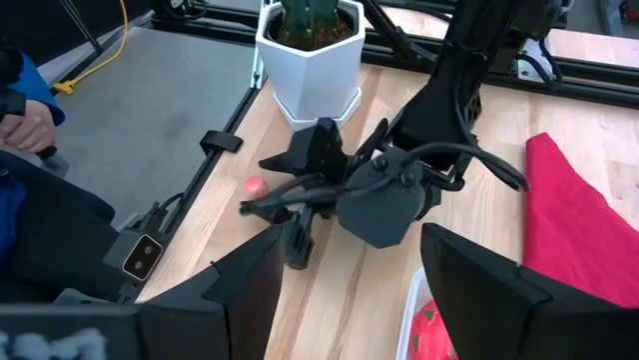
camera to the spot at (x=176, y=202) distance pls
42.7 cm
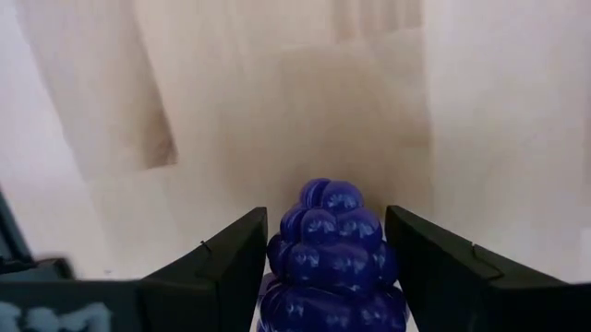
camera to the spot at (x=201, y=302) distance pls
5.1 cm
